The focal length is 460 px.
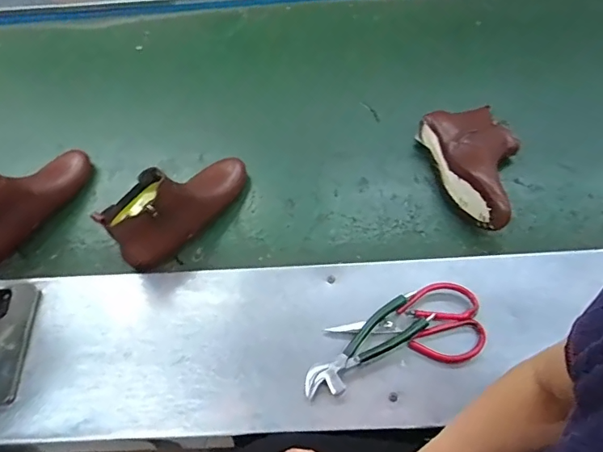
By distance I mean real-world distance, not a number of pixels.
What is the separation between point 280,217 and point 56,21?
0.82m

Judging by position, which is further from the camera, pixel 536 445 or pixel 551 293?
pixel 551 293

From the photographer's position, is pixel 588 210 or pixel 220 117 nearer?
pixel 588 210

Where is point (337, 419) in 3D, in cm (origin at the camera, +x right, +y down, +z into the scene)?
(4.4, 23.9, 56.9)

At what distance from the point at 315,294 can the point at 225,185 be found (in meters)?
0.27

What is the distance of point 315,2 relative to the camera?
115.1 cm

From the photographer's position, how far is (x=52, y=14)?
45.04 inches

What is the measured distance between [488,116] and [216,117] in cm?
67.6

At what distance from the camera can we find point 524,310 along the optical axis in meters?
0.63

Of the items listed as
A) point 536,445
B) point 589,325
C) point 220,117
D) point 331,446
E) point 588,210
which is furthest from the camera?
point 220,117

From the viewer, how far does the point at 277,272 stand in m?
0.68

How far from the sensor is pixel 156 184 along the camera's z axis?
0.66 meters

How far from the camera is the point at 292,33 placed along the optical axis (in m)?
1.10

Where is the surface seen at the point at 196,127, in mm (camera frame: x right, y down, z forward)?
(-276, -261, 1212)

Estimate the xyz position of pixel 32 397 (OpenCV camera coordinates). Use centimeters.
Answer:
(-35.3, 22.5, 60.4)

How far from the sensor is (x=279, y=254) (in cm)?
73.1

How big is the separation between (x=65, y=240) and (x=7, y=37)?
2.252 ft

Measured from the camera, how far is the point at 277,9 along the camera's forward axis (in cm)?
112.2

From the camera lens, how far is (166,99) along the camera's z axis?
1.19 meters

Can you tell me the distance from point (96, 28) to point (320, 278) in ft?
2.88

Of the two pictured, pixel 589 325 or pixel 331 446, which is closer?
pixel 589 325

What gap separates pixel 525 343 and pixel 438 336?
4.53 inches

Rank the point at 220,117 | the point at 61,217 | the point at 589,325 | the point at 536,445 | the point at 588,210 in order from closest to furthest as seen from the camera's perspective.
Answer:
the point at 589,325, the point at 536,445, the point at 588,210, the point at 61,217, the point at 220,117
